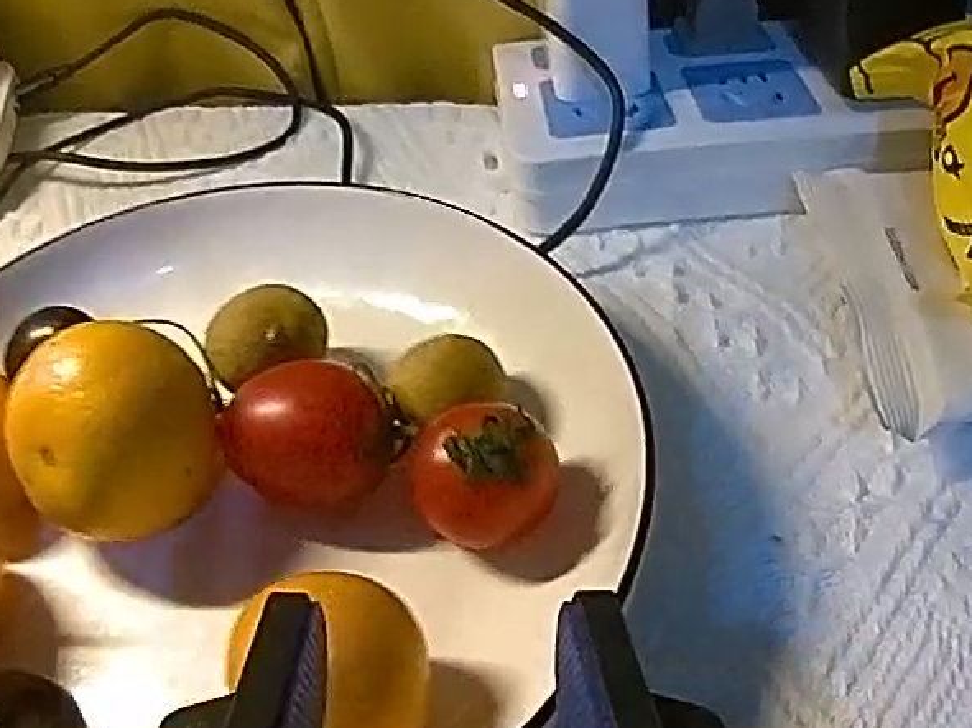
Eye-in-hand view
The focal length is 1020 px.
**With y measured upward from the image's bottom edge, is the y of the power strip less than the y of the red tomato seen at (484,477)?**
No.

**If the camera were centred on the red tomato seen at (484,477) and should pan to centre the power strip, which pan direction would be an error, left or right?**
Left.

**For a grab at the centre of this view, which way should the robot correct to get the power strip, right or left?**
Right.

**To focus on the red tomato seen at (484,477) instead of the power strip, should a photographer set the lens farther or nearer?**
Nearer.

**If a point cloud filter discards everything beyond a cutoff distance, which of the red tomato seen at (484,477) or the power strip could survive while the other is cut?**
The red tomato.

